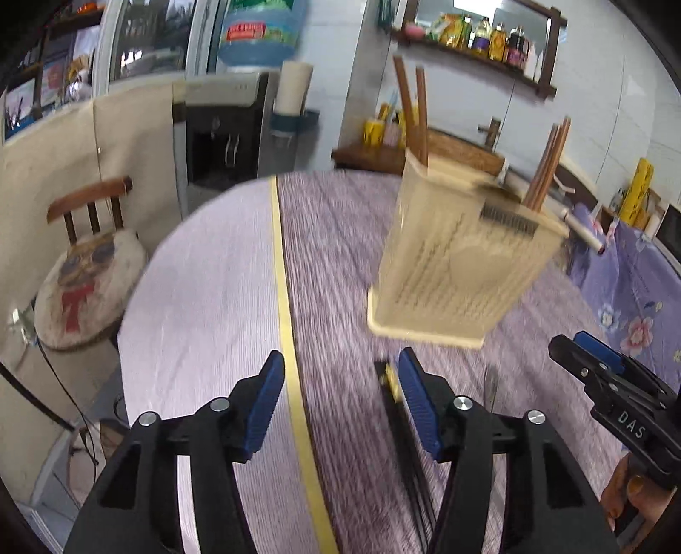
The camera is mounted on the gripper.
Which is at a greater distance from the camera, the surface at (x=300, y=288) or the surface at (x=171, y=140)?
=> surface at (x=171, y=140)
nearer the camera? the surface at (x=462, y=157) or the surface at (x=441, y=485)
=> surface at (x=441, y=485)
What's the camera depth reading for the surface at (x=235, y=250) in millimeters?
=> 293
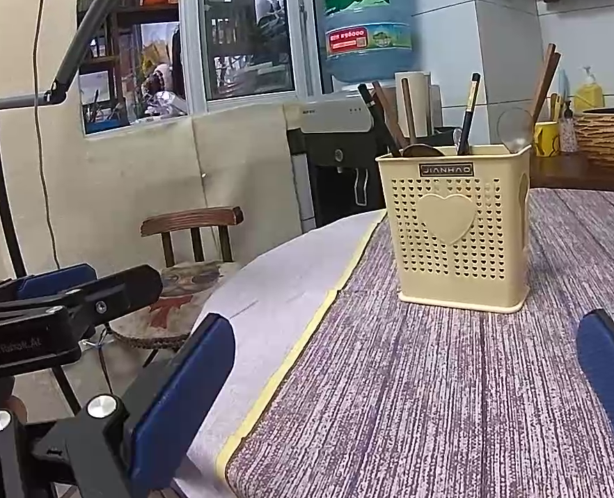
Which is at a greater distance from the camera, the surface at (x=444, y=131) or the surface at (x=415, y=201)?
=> surface at (x=444, y=131)
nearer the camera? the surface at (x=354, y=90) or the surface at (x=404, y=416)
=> surface at (x=404, y=416)
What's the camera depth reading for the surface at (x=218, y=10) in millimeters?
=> 1122
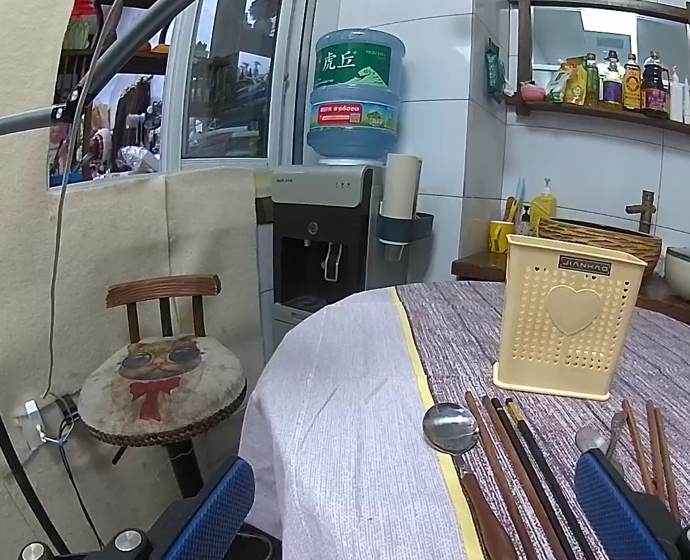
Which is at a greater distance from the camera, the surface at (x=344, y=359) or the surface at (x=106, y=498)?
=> surface at (x=106, y=498)
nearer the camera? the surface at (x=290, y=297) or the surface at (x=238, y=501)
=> surface at (x=238, y=501)
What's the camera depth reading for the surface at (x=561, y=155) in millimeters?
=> 1217
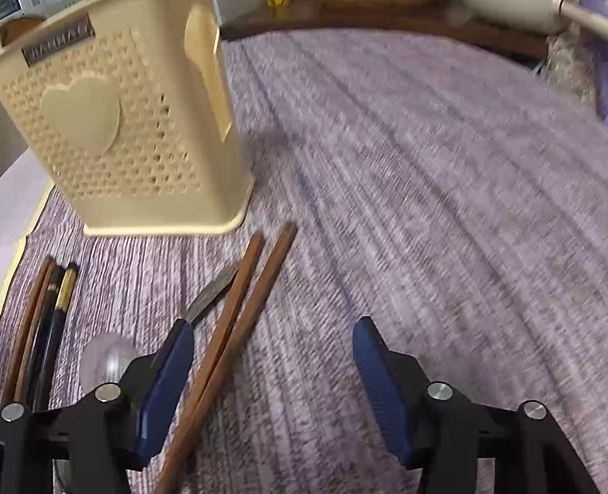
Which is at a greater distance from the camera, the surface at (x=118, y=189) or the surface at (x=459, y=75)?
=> surface at (x=459, y=75)
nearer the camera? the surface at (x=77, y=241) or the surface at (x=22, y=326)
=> surface at (x=22, y=326)
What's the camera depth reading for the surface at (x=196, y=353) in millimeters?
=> 155
